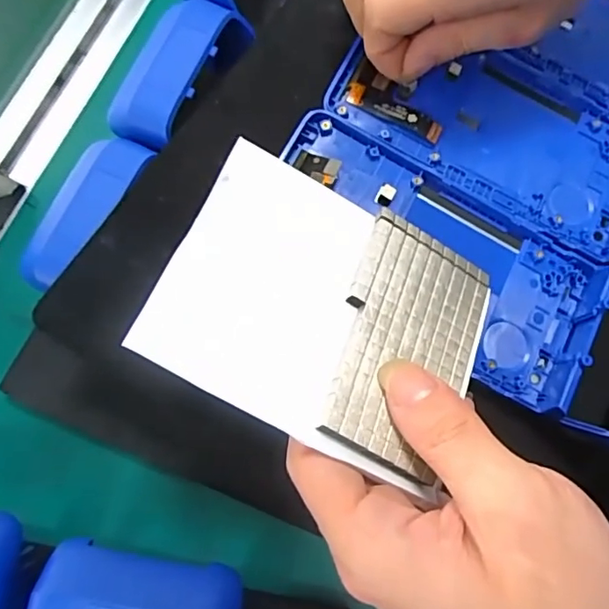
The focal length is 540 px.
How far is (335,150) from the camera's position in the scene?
10.19 inches

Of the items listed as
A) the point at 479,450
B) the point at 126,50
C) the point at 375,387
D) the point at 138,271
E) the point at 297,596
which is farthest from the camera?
the point at 126,50

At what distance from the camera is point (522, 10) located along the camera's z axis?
230mm

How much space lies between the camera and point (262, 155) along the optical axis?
8.09 inches

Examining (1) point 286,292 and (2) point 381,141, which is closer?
(1) point 286,292

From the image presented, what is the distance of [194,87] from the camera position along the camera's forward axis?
0.264 m

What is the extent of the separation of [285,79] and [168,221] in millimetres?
98

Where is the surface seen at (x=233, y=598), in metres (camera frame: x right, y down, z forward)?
(-0.028, 0.117, 0.210)

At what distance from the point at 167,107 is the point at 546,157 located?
0.193m

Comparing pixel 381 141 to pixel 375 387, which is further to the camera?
pixel 381 141

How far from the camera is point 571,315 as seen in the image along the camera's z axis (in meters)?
0.261

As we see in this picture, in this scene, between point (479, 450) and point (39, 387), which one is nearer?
point (479, 450)

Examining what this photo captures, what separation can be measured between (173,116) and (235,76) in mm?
39

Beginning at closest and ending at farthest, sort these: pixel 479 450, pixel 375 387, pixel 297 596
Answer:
pixel 479 450
pixel 375 387
pixel 297 596

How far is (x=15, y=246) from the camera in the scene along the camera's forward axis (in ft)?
0.997

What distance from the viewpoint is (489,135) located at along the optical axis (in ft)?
0.918

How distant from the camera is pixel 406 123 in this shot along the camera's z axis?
268 millimetres

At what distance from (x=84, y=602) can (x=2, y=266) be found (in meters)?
0.186

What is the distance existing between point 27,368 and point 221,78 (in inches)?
6.80

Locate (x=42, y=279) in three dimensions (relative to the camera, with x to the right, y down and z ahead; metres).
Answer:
(-0.115, -0.011, 0.241)

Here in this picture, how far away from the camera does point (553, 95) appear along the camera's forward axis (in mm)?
289

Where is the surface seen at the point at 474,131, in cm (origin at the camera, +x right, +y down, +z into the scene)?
(8.8, -8.9, 27.7)

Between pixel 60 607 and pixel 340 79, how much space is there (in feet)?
0.863
